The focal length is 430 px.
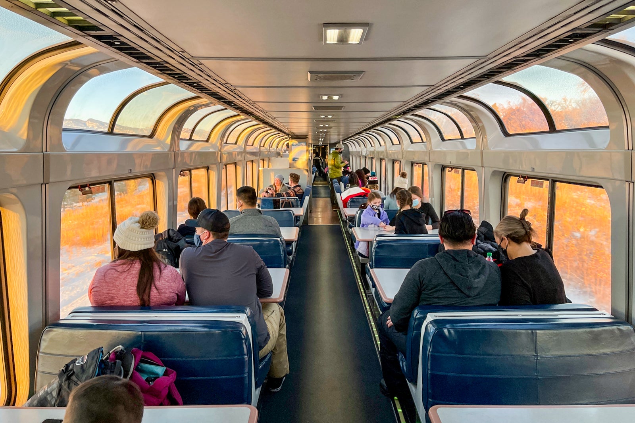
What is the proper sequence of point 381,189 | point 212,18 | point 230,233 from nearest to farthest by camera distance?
point 212,18
point 230,233
point 381,189

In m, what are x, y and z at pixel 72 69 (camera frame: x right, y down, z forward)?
(-1.54, -0.89, 2.68)

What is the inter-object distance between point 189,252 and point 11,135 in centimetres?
123

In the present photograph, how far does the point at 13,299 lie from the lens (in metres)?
2.62

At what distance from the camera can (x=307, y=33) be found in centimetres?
207

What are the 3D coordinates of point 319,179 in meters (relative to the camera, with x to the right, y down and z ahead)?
(0.12, -2.08, 27.52)

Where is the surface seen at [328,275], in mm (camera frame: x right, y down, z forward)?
(177, 997, 6688)

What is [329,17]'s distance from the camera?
1.82 meters

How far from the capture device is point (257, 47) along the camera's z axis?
7.67ft

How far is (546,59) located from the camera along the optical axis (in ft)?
8.12

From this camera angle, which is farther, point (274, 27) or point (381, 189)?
point (381, 189)

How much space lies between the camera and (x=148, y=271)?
2.63 metres

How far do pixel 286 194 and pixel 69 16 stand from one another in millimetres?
7667

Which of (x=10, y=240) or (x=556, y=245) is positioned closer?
(x=10, y=240)

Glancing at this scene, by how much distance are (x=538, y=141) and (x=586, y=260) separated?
1235mm

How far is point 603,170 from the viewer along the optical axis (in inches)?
112

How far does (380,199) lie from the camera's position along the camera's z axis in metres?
5.86

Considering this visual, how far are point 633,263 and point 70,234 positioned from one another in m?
4.01

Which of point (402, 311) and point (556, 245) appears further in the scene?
point (556, 245)

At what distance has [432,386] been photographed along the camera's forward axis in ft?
7.25

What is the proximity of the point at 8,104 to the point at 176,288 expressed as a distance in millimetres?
1465

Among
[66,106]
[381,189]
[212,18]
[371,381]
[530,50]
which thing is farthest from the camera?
[381,189]

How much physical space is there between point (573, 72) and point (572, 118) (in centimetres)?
97
